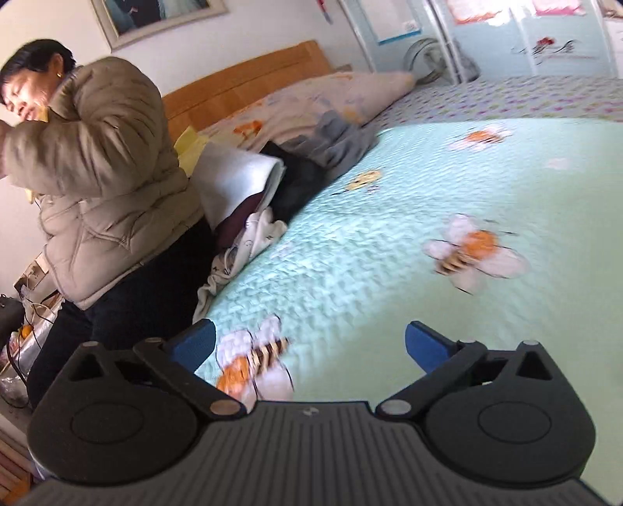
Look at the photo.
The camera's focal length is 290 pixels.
Prompt: For pixel <321, 64> and pixel <195, 187>, which is farther from the camera? Tell me briefly.
Response: Pixel <321, 64>, by depth.

Prompt: How far does pixel <246, 24> lie from the point of view of this shot? Answer in a sentence.
Response: That's 131.6 cm.

Prompt: What distance is pixel <399, 85> from the camera at? Tell me briefly.
Response: Approximately 122.0 cm.

Prompt: What distance is pixel <107, 97> from the camera at? Answer in a sentence.
Response: The camera is 32.6 cm from pixel <107, 97>.

Prompt: Depth reading at pixel <286, 307>? Answer in a sentence.
Response: The depth is 38.9 cm.

Prompt: At what distance from the camera does pixel <429, 184> appear? Tell me briefly.
Response: 49.0 cm.

